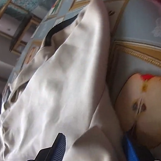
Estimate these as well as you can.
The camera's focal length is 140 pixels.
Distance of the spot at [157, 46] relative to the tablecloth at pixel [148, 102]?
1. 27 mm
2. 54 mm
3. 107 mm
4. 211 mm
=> 2
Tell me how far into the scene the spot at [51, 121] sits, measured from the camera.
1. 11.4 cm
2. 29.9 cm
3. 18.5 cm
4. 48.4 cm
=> 3
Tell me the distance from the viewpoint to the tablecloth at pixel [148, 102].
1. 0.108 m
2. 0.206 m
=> 1
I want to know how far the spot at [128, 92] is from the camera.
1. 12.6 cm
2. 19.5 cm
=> 1
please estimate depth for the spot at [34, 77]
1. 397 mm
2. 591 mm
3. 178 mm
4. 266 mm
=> 4
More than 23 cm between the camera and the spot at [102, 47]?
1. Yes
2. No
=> 2
